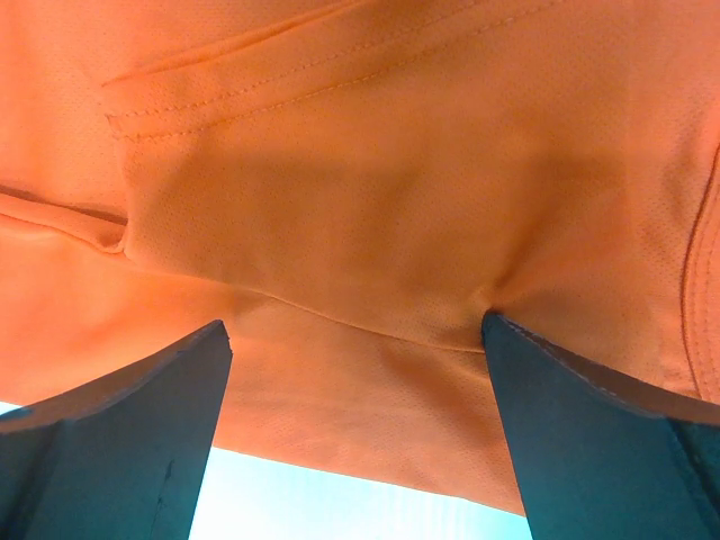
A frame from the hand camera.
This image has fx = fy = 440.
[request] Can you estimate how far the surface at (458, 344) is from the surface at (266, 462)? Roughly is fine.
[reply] 0.10m
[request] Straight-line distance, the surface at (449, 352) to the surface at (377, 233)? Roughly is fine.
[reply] 0.05m
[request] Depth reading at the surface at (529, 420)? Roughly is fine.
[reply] 0.11m
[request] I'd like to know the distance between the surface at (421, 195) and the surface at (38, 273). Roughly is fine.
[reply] 0.15m
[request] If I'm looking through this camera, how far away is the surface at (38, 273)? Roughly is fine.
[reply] 0.17m
